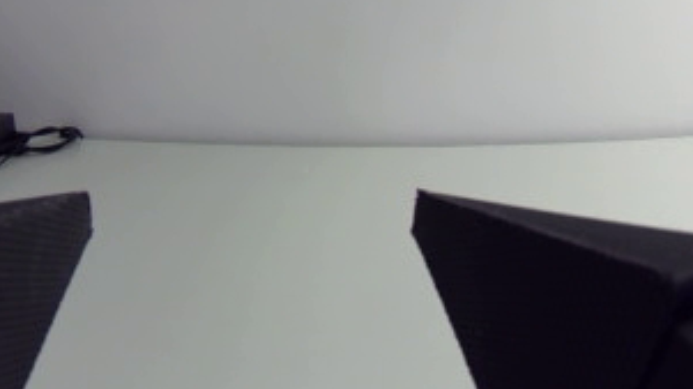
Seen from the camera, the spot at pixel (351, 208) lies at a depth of 0.633 meters.
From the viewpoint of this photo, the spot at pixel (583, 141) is 0.862 meters away.
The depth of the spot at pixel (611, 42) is 0.787 meters.
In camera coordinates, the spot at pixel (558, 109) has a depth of 0.833 meters.
